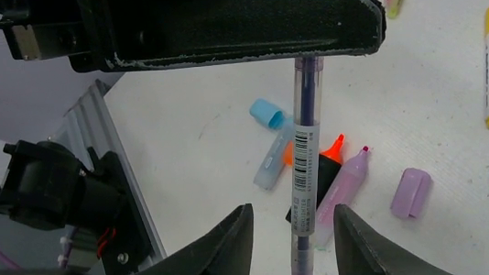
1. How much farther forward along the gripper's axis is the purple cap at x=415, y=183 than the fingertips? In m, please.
0.090m
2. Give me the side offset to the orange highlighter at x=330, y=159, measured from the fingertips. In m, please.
right by 0.034m
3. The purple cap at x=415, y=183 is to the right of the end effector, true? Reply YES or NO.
YES
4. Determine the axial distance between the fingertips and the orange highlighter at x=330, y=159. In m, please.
0.136m
